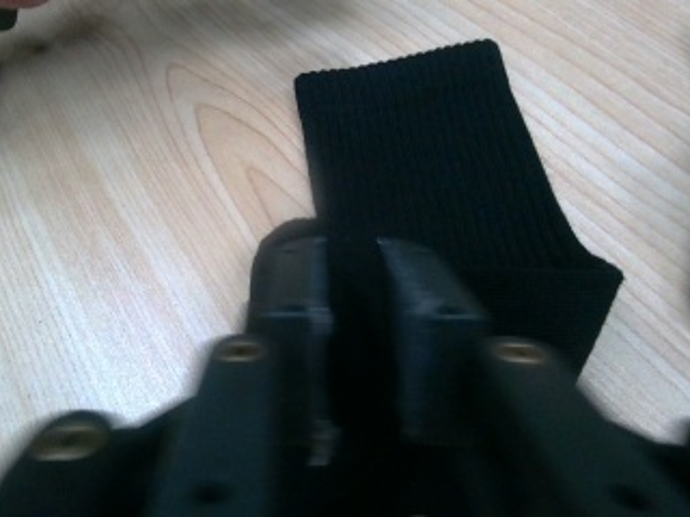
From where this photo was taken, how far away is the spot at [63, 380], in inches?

5.3 inches

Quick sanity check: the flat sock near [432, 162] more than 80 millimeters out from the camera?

yes

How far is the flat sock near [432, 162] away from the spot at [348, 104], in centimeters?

4.0 centimeters

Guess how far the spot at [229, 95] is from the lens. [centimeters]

18.0 centimeters

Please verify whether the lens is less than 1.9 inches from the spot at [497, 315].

no

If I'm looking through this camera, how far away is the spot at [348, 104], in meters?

0.172 meters

